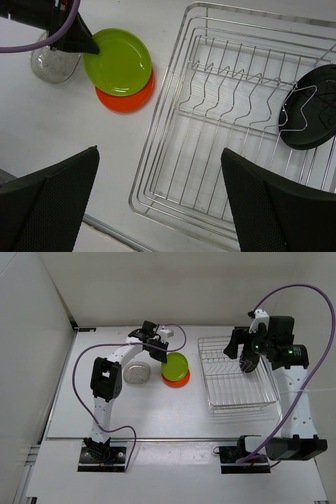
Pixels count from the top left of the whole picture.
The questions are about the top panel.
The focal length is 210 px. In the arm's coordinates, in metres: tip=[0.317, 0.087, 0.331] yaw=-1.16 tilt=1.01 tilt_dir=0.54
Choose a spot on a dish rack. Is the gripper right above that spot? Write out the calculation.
Dish rack: at (152, 124)
Where the gripper would land: (194, 152)
Error right in the picture: about -0.096 m
Error up in the picture: about 0.065 m
Picture right, in the arm's axes = (cos(yaw), sin(yaw)) = (cos(-1.16), sin(-1.16)) = (0.399, -0.917)
Picture up, in the arm's axes = (-sin(yaw), cos(yaw)) = (0.917, 0.399)
Move = error right * picture right + error up * picture up = -0.096 * (0.399, -0.917) + 0.065 * (0.917, 0.399) = (0.021, 0.114) m
New position = tip + move = (0.317, 0.087) + (0.021, 0.114) = (0.338, 0.201) m
Length of the move = sqrt(0.021^2 + 0.114^2) = 0.116 m
Lined up (within 0.02 m)? 0.116 >= 0.02, so no
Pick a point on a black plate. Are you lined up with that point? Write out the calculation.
Black plate: at (310, 116)
Where the gripper would land: (194, 152)
Error right in the picture: about 0.201 m
Error up in the picture: about 0.061 m
Picture right, in the arm's axes = (cos(yaw), sin(yaw)) = (cos(-1.16), sin(-1.16)) = (0.399, -0.917)
Picture up, in the arm's axes = (-sin(yaw), cos(yaw)) = (0.917, 0.399)
Move = error right * picture right + error up * picture up = 0.201 * (0.399, -0.917) + 0.061 * (0.917, 0.399) = (0.136, -0.160) m
New position = tip + move = (0.317, 0.087) + (0.136, -0.160) = (0.453, -0.073) m
Length of the move = sqrt(0.136^2 + (-0.160)^2) = 0.210 m
Lined up (within 0.02 m)? 0.210 >= 0.02, so no
